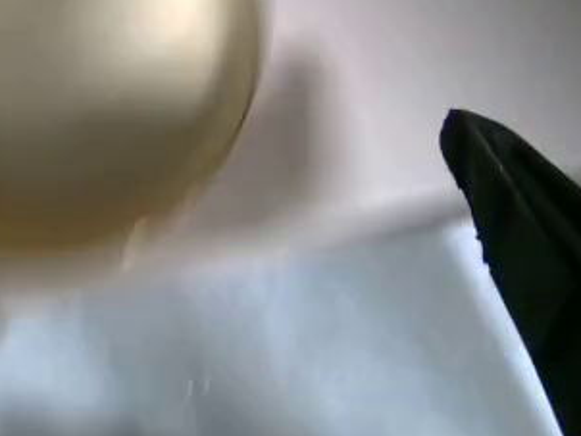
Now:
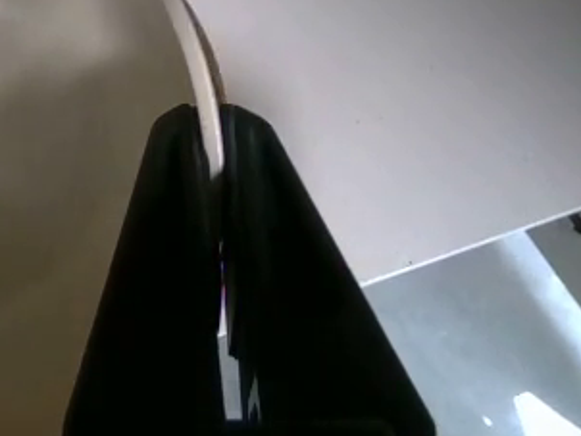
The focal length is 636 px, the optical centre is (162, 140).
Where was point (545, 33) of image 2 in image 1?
[554, 24]
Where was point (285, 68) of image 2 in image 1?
[317, 22]
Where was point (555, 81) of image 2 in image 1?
[556, 66]
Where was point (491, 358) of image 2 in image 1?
[457, 410]
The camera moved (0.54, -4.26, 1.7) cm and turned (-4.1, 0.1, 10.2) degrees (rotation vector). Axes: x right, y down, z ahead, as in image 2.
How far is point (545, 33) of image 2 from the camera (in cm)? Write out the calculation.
Same point in image 1: (554, 24)
Lens distortion: small
Without the rotation = (554, 24) rotated by (4.1, -0.1, -10.2) degrees = (529, -93)
Shift in y = -93 - 33 = -126 px
Pixels from centre = -93 - 140 = -233 px
Depth = (focal length * move down - pixels from centre * move ahead) / shift = (636 * (-4.26) - (-233) * 1.7) / (-126) = (-2709.36 - (-396.1)) / (-126) = -2313.26 / (-126) = 18.4 cm
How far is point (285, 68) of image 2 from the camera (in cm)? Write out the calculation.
Same point in image 1: (317, 22)
Lens distortion: small
Without the rotation = (317, 22) rotated by (4.1, -0.1, -10.2) degrees = (291, -52)
Shift in y = -52 - 68 = -120 px
Pixels from centre = -52 - 140 = -192 px
Depth = (focal length * move down - pixels from centre * move ahead) / shift = (636 * (-4.26) - (-192) * 1.7) / (-120) = (-2709.36 - (-326.4)) / (-120) = -2382.96 / (-120) = 19.9 cm
